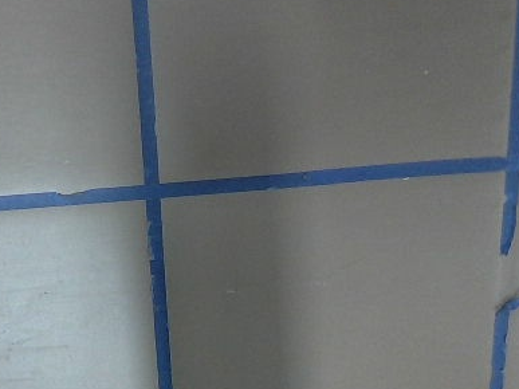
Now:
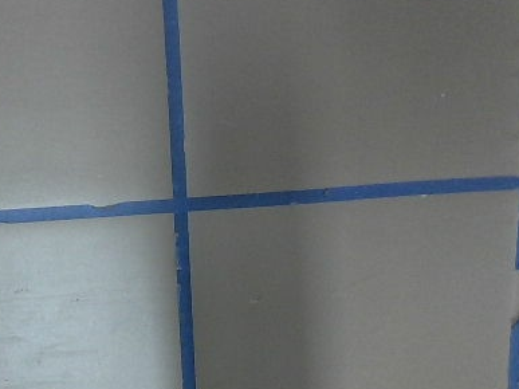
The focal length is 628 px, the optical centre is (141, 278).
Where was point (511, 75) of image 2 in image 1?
[497, 51]
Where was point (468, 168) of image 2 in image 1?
[452, 149]
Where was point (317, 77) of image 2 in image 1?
[294, 54]
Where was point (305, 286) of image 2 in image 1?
[284, 275]
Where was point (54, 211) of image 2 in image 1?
[19, 199]
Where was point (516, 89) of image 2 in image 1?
[502, 66]
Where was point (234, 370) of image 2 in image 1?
[211, 363]
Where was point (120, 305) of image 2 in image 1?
[91, 297]
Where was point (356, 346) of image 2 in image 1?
[337, 336]
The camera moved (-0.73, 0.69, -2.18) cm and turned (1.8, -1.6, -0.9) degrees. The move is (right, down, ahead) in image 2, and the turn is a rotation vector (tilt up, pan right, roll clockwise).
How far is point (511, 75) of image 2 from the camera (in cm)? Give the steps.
Same point in image 1: (497, 51)
Lens distortion: small
With the camera's turn undone = (497, 51) rotated by (-1.8, 1.6, 0.9) degrees = (520, 75)
Disparity in x = 520 - 511 = 9 px, too small to triangulate
Estimated depth ≈ 41.7 cm
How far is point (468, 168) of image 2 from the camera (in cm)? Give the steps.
Same point in image 1: (452, 149)
Lens distortion: small
With the camera's turn undone = (452, 149) rotated by (-1.8, 1.6, 0.9) degrees = (474, 173)
Disparity in x = 474 - 468 = 6 px, too small to triangulate
Estimated depth ≈ 43.0 cm
